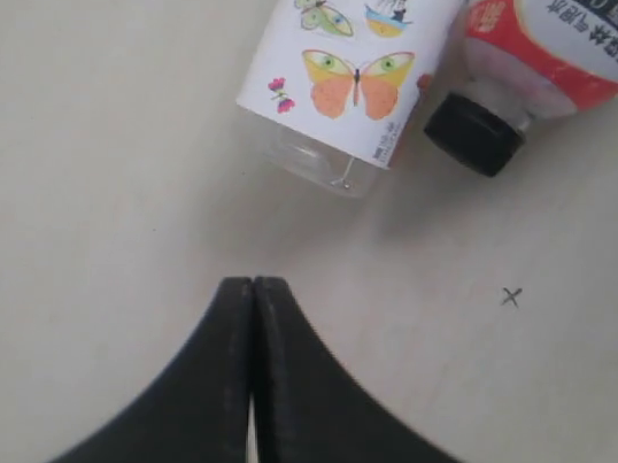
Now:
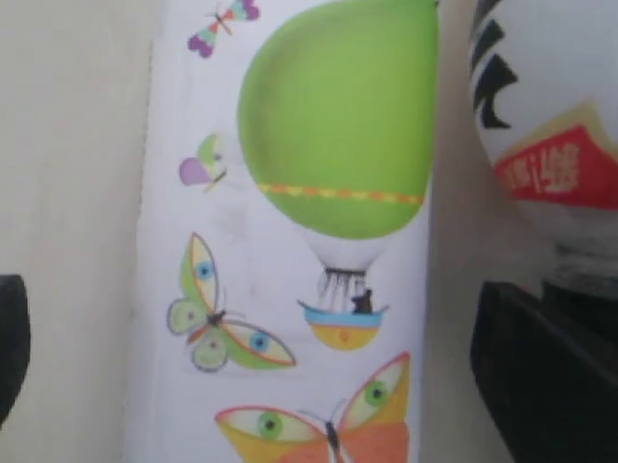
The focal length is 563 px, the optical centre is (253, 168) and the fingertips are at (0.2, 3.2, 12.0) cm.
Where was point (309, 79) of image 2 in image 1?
out of view
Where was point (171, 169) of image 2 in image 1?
out of view
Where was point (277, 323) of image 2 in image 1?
[350, 13]
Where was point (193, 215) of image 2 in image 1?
out of view
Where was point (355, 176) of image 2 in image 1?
out of view
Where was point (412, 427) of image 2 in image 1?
[401, 96]
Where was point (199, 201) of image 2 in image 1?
out of view
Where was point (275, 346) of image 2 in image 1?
[345, 24]
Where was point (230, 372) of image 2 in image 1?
[317, 32]
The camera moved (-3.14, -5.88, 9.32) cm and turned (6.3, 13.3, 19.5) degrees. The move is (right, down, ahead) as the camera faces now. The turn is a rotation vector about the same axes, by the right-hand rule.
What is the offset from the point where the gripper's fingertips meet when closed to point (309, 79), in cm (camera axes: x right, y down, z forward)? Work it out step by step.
Same point in image 1: out of view, so can't triangulate
Depth ≈ 10.3 cm
Right of the camera = (x − centre x) × depth / focal length = (309 − 253) × 10.3 / 563 = 1.0 cm
Down from the camera = (y − centre y) × depth / focal length = (79 − 168) × 10.3 / 563 = -1.6 cm
From the fingertips = (right, down, depth) − fingertips = (1.0, -1.6, 10.3) − (0.2, 3.2, 12.0) = (0.8, -4.8, -1.7) cm
If I closed now, would that point be between the fingertips? no
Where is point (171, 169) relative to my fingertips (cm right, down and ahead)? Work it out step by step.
Same point in image 1: out of view, so can't triangulate
Depth ≈ 10.7 cm
Right of the camera = (x − centre x) × depth / focal length = (171 − 253) × 10.7 / 563 = -1.6 cm
Down from the camera = (y − centre y) × depth / focal length = (169 − 168) × 10.7 / 563 = 0.0 cm
From the fingertips = (right, down, depth) − fingertips = (-1.6, 0.0, 10.7) − (0.2, 3.2, 12.0) = (-1.8, -3.2, -1.3) cm
If I closed now, would that point be between the fingertips? no
